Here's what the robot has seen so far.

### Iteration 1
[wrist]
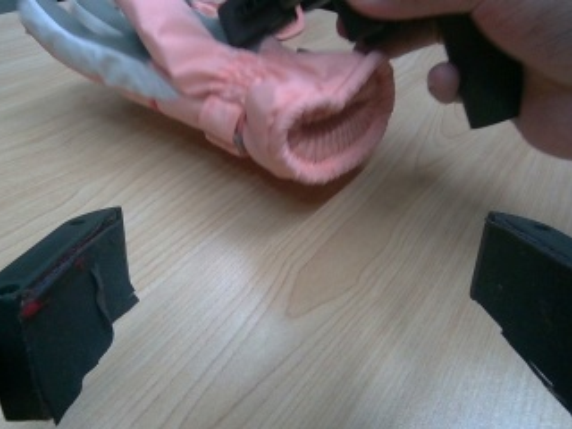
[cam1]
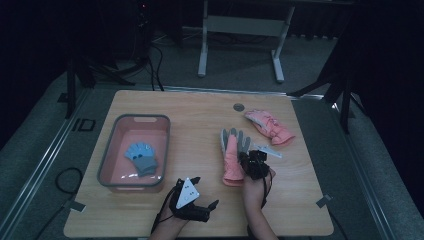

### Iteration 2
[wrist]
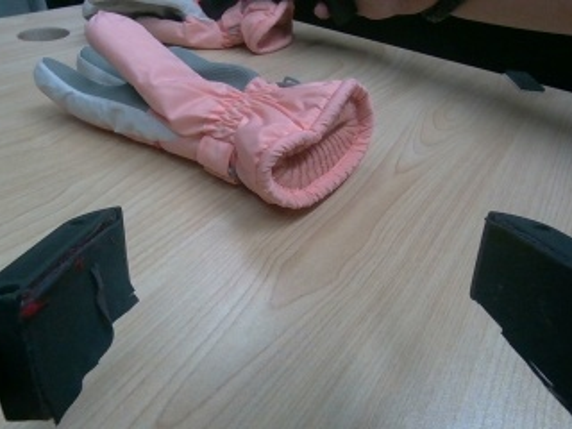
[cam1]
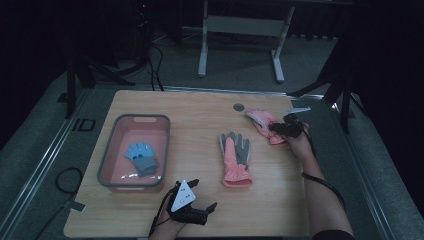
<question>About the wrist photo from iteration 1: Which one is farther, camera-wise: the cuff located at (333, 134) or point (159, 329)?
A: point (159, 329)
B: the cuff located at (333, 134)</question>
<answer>B</answer>
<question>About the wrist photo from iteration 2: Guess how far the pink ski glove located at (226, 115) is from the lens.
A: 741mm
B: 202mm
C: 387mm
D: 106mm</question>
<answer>B</answer>
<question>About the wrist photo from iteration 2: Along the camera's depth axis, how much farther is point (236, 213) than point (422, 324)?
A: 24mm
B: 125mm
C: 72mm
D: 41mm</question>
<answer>D</answer>
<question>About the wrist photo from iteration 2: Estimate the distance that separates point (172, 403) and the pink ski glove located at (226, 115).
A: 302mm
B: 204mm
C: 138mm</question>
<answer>C</answer>
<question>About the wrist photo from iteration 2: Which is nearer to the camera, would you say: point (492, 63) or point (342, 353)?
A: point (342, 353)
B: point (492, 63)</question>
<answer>A</answer>
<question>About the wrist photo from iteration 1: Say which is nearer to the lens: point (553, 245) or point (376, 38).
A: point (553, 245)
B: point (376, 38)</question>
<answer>A</answer>
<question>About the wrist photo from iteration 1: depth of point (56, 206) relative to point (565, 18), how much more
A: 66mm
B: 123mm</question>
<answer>A</answer>
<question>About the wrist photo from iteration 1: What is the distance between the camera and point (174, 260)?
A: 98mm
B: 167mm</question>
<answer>B</answer>
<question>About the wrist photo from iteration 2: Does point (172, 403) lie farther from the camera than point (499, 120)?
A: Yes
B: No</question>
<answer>B</answer>
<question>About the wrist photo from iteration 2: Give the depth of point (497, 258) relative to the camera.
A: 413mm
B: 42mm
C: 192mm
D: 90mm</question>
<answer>D</answer>
